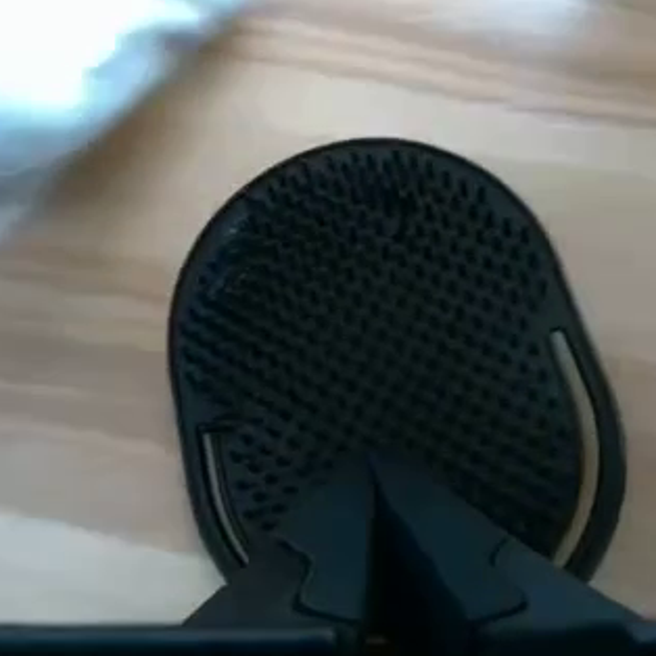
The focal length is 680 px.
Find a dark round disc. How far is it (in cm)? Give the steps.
Position in the image: (375, 324)
Edges: (170, 356), (596, 358)
Size in the image = √((596 - 170)² + (358 - 356)²) = 426 px
Physical size ≈ 7.6 cm
Depth = focal length × physical size / size in the image = 680 × 7.6 / 426 = 12.1 cm
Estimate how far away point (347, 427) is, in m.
0.118
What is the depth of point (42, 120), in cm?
12.0
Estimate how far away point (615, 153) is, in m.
0.133
